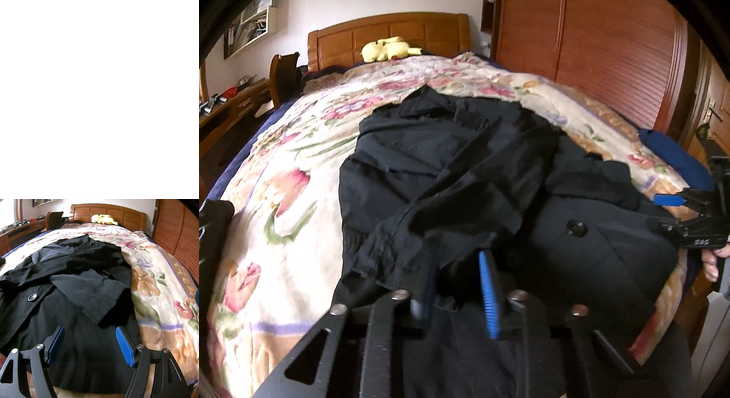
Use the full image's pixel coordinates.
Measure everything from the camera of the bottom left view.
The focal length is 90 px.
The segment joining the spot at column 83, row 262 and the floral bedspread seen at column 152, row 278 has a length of 25.4 cm.
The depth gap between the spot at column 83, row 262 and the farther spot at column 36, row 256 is 5.6 cm.
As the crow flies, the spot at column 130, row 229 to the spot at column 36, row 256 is 164.9 cm.
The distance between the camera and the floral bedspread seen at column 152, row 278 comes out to 31.2 cm.
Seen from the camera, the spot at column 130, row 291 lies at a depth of 16.9 cm.
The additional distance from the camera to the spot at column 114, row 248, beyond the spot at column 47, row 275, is 15.1 cm.
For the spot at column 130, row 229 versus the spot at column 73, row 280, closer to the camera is the spot at column 73, row 280.
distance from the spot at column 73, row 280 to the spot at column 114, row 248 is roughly 26.3 cm
